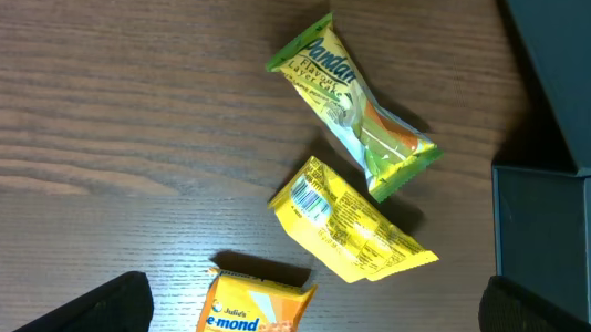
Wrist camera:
I'm wondering how far point (248, 7) is from point (427, 293). In centimeters, please. Reply in plain English. -> Looks like 25 cm.
I'm wondering how far point (324, 118) is from point (76, 113). In centimeters, please. Reply in plain English. -> Looks like 16 cm.
I'm wondering how far point (74, 265) is from point (230, 65). In centimeters, please. Reply in plain English. -> Looks like 17 cm.
Please report the distance between the lens and point (248, 7). In centimeters, please. Reply in plain English. -> Close to 24 cm.
What's the camera's distance to point (581, 226) (centimeters)? Reply in plain English. -> Close to 19 cm.
Where along the depth axis is point (74, 265), counting from the camera (centimeters)? Reply in plain English. -> 25 cm or so.
